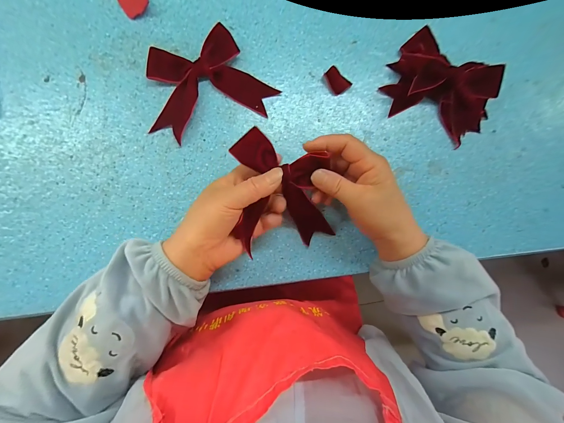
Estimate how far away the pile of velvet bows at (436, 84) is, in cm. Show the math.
Edge pixels: (386, 65), (487, 116)
Physical size ~ 14.3 cm
Size in the image = sqrt((487 - 386)**2 + (116 - 65)**2) = 113 px
Focal length ~ 270 px
Distance from the camera = focal length * physical size / size in the image = 270 * 14.3 / 113 = 34.2 cm
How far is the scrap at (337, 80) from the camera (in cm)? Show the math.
Edge pixels: (326, 71), (345, 91)
Physical size ~ 3.6 cm
Size in the image = sqrt((345 - 326)**2 + (91 - 71)**2) = 28 px
Distance from the camera = focal length * physical size / size in the image = 270 * 3.6 / 28 = 34.7 cm
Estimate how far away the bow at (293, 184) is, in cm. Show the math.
Edge pixels: (252, 127), (251, 258)
Physical size ~ 14.4 cm
Size in the image = sqrt((252 - 251)**2 + (258 - 127)**2) = 131 px
Distance from the camera = focal length * physical size / size in the image = 270 * 14.4 / 131 = 29.7 cm
